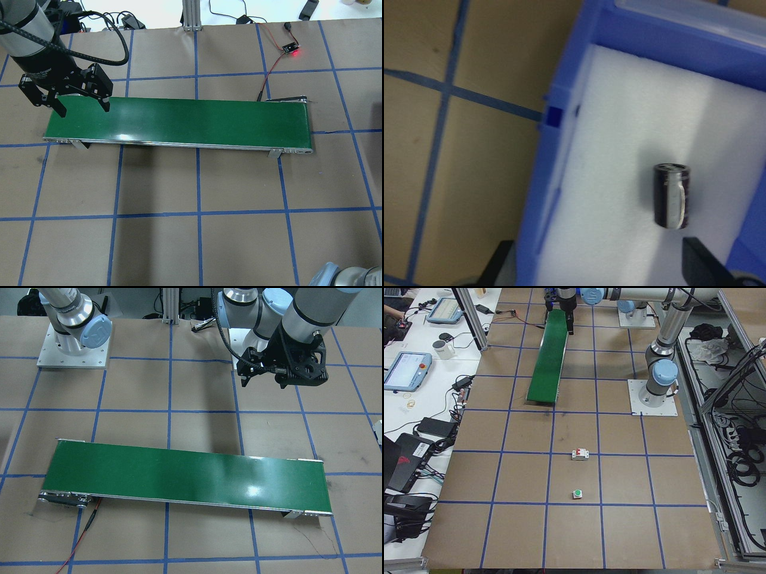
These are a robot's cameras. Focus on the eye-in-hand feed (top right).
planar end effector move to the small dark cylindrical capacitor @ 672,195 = Right 0.076 metres, up 0.002 metres
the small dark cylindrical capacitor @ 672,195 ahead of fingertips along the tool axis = 0.095 metres
